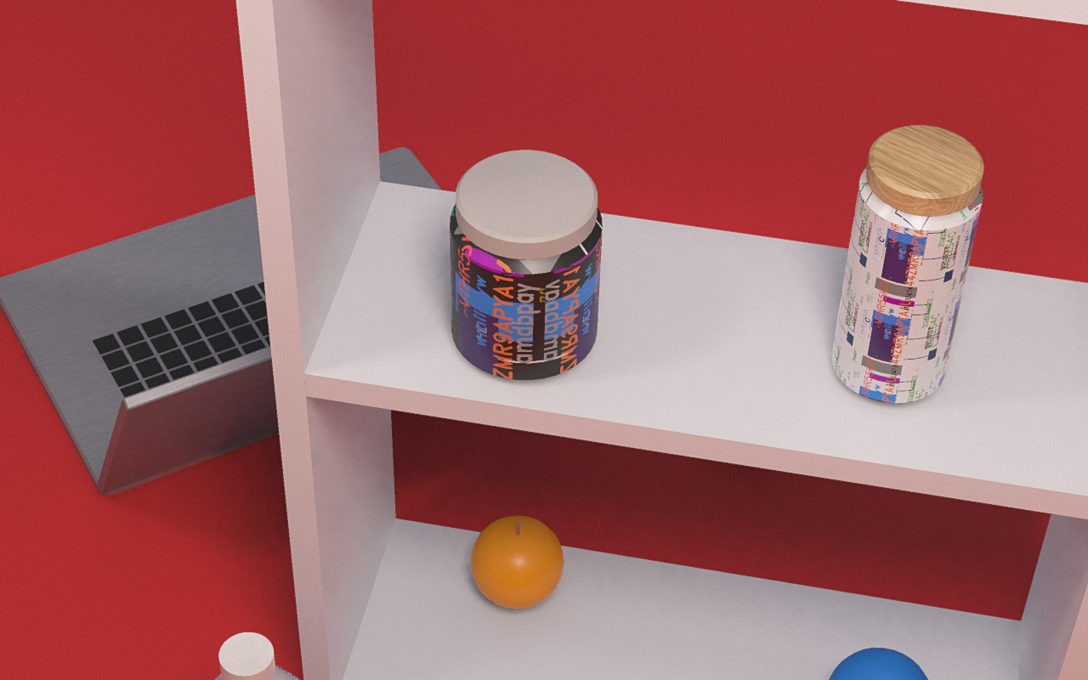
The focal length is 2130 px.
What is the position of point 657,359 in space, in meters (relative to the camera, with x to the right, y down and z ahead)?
(0.061, 0.011, 1.146)

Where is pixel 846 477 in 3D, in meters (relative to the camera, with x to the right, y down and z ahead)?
(0.157, 0.071, 1.107)

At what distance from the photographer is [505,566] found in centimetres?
136.7

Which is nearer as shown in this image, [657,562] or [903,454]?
[903,454]

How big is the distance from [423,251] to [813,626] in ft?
1.289

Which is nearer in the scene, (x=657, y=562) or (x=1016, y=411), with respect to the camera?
(x=1016, y=411)

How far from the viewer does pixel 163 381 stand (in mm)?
1554

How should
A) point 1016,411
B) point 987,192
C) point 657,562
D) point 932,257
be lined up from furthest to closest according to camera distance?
point 987,192 → point 657,562 → point 1016,411 → point 932,257

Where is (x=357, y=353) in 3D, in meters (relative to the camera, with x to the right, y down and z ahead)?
(-0.100, 0.007, 1.146)

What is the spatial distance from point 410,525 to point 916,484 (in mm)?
456

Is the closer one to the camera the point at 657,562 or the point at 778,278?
the point at 778,278

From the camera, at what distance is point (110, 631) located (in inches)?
55.38

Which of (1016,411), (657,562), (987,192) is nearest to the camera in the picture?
(1016,411)

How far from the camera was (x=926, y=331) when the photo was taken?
108.4cm

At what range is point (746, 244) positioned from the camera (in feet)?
3.984

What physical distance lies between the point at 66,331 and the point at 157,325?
2.65 inches

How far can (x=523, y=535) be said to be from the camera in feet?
4.514

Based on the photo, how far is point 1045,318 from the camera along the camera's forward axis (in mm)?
1175

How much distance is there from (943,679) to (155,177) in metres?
0.768

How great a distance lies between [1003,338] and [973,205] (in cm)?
14.2

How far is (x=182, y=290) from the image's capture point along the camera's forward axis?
1.625 m

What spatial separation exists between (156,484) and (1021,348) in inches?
25.19

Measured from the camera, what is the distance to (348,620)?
4.428 feet
